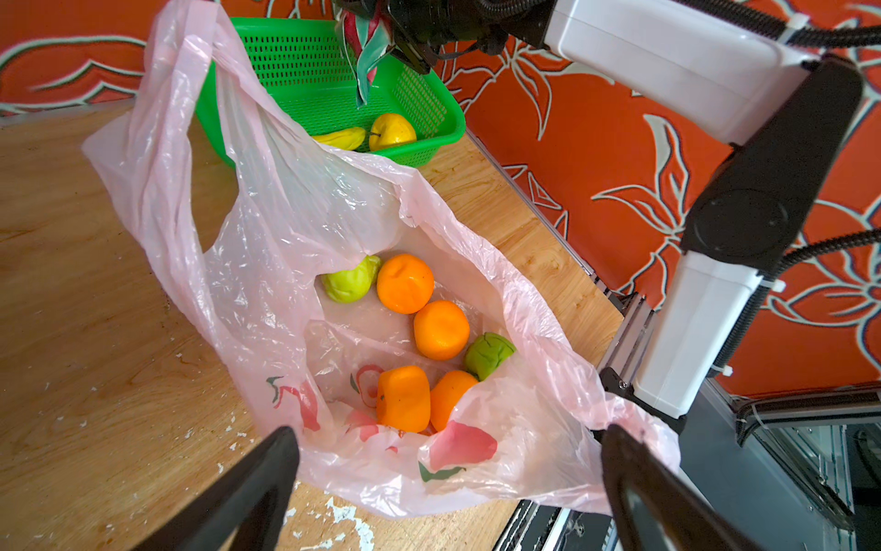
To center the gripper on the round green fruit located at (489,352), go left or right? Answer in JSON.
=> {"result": "right"}
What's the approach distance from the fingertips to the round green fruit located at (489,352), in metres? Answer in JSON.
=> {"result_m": 0.249}
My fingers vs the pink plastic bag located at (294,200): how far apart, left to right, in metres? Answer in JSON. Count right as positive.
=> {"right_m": -0.132}
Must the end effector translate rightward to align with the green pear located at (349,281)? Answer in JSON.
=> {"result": false}
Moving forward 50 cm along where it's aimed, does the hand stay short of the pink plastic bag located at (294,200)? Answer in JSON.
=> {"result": false}
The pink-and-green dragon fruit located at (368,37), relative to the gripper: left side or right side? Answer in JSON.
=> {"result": "left"}
